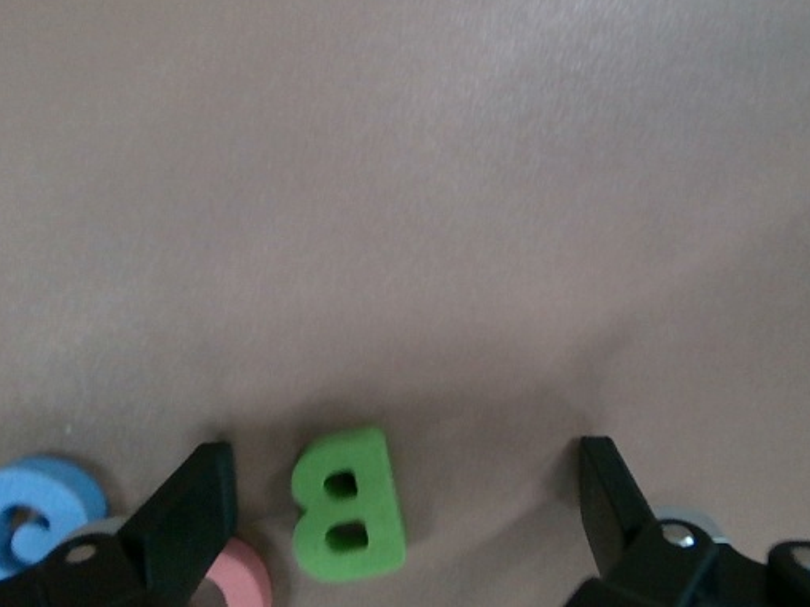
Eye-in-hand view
hand-frame displacement to the small green letter:
0.01m left / 0.01m down / 0.02m back
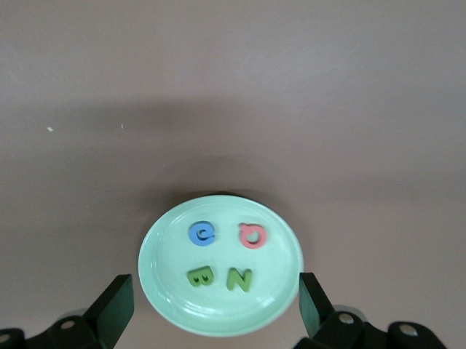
hand-frame displacement to the green letter at (243, 280):
0.02m right / 0.10m down / 0.19m forward
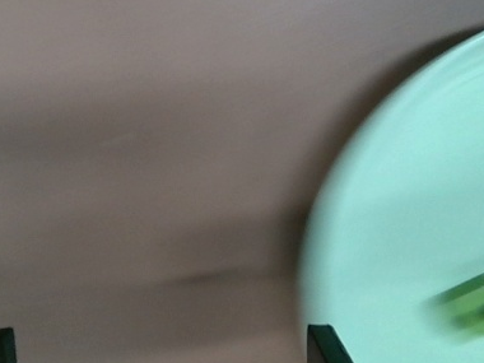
hand-frame displacement to the green plate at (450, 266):
0.12m right / 0.01m up / 0.04m forward
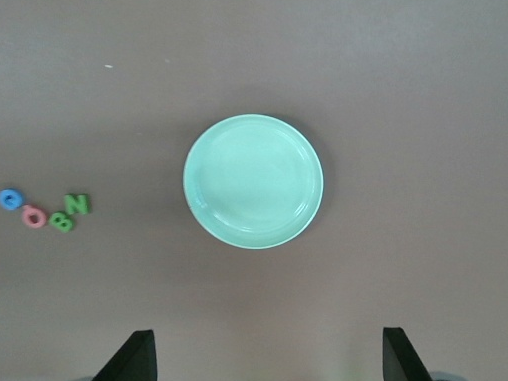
hand-frame displacement to the green plate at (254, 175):
0.04m left / 0.04m up / 0.41m forward
